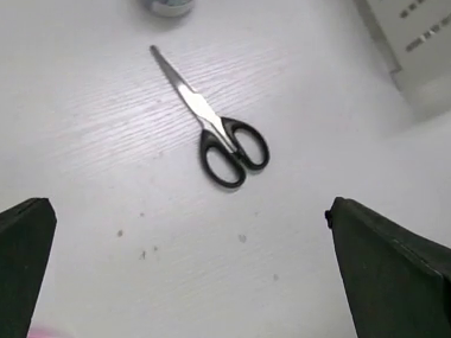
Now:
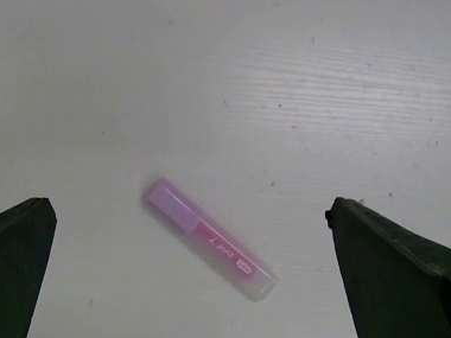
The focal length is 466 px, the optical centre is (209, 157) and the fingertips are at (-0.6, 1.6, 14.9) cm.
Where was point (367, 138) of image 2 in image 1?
[100, 177]
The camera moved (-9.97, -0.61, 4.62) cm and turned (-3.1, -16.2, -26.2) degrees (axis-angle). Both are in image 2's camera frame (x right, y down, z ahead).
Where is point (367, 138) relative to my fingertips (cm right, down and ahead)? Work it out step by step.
In image 1: (100, 177)
Lens distortion: small
With the camera's turn undone = (100, 177) rotated by (3.1, 16.2, 26.2) degrees = (237, 133)
Shift in x = 237 - 367 = -130 px
Pixels from centre = 237 - 209 = 28 px
Depth = (focal length * move right - pixels from centre * move ahead) / shift = (466 * (-9.97) - 28 * 4.62) / (-130) = (-4646.02 - 129.36) / (-130) = -4775.38 / (-130) = 36.7 cm
Right of the camera = (x - centre x) * depth / focal length = (367 - 209) * 36.7 / 466 = 12.4 cm
Down from the camera = (y - centre y) * depth / focal length = (138 - 157) * 36.7 / 466 = -1.5 cm
Offset = (right, down, depth) - fingertips = (12.4, -1.5, 36.7) - (-0.6, 1.6, 14.9) = (13.0, -3.1, 21.8) cm
Between the fingers? no
